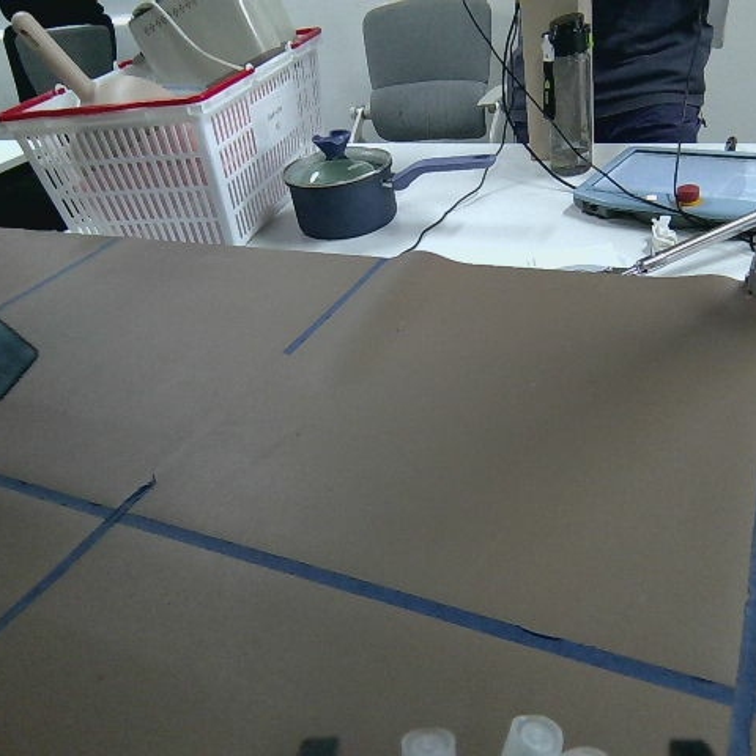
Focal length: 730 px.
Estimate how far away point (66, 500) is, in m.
0.525
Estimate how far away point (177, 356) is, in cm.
67.7
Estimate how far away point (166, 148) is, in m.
1.005
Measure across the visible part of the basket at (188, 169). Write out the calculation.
Actual size ≈ 46.7 cm
Opposite edges: (47, 191), (320, 125)
Size in the image = sqrt((320 - 47)^2 + (191 - 125)^2) = 281 px
